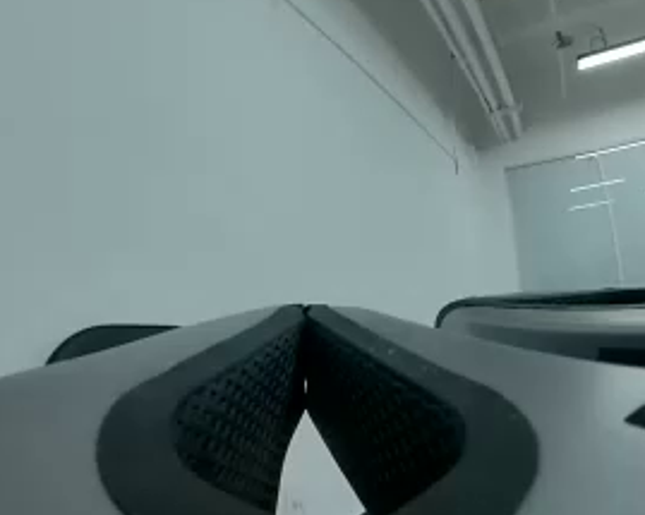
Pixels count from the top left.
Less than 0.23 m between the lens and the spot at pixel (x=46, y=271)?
no
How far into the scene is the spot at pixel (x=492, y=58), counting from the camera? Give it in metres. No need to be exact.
2.17 m
